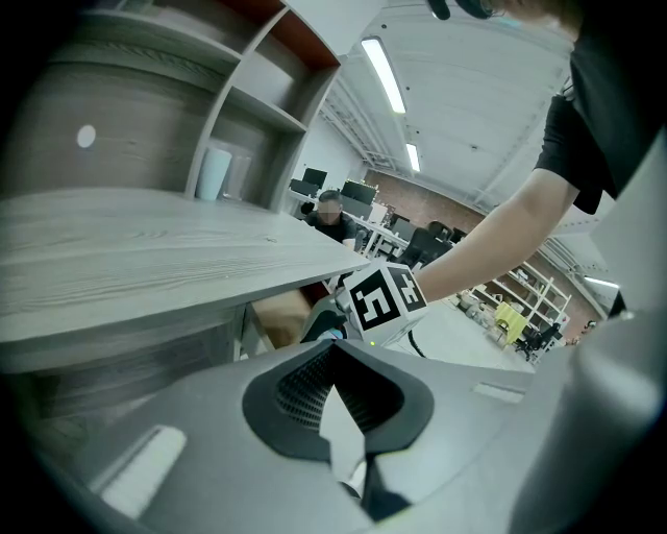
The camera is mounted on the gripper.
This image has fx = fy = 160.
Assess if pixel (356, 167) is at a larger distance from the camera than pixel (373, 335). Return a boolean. True
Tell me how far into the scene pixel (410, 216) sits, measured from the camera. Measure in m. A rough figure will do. It's about 4.3 m away.
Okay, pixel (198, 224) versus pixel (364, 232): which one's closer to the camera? Pixel (198, 224).
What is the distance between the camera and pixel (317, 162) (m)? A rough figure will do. Approximately 3.7 m.
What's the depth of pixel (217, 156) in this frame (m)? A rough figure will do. About 0.3 m from the camera.
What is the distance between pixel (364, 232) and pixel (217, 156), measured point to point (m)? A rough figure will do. Looks like 2.9 m.
